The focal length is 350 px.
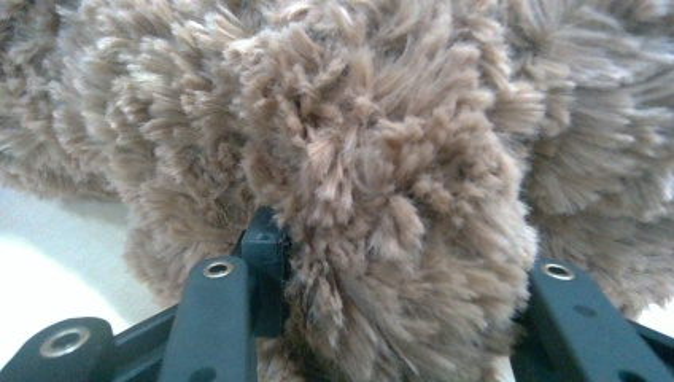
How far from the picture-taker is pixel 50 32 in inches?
4.36

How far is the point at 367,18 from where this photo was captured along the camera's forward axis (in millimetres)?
70

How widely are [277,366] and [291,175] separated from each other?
0.143 feet

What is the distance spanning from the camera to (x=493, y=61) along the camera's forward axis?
0.225ft

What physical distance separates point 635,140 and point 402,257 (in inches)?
2.23

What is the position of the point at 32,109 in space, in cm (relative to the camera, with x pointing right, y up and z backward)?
(-10.8, 2.9, -12.2)

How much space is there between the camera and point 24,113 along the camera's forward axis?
4.86 inches

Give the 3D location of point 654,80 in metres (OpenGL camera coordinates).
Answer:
(0.065, 0.023, -0.071)

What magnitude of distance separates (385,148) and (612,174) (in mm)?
54

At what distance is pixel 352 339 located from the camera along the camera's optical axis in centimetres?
7.0

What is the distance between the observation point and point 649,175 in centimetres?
7.5

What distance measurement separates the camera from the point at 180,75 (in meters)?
0.085

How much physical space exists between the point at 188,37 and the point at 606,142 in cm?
9.8

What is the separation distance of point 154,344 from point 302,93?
0.056 m

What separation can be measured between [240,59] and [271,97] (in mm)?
12

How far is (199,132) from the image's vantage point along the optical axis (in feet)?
0.286

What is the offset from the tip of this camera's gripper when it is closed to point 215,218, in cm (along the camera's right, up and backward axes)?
(-4.1, -0.1, 1.9)

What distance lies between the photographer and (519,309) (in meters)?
0.067

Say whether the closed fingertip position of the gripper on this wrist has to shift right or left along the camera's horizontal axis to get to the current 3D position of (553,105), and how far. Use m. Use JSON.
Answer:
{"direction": "right", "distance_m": 0.038}

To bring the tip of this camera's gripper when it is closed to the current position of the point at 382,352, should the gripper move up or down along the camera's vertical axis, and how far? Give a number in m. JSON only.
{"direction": "down", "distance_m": 0.026}

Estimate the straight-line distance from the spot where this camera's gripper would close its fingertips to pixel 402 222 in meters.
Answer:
0.046

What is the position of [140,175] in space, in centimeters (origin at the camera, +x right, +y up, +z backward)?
(-5.5, 0.4, -9.7)
